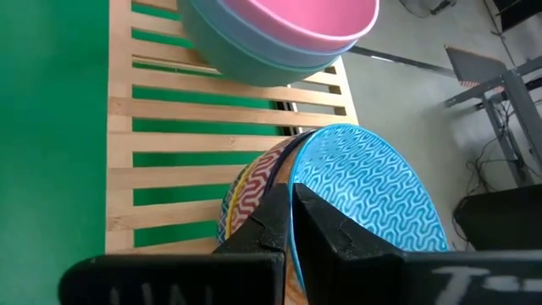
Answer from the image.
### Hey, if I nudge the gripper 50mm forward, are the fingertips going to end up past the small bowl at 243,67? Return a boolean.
False

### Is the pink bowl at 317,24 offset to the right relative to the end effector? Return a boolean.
True

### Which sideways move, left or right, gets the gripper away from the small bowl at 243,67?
Right.

